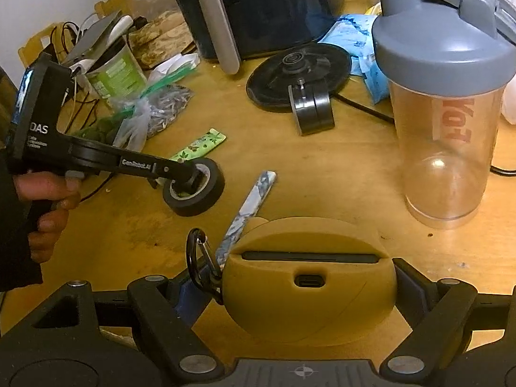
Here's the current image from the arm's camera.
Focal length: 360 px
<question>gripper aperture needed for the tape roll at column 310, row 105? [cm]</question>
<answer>Approx. 4.1 centimeters</answer>
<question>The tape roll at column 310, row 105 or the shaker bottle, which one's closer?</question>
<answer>The shaker bottle</answer>
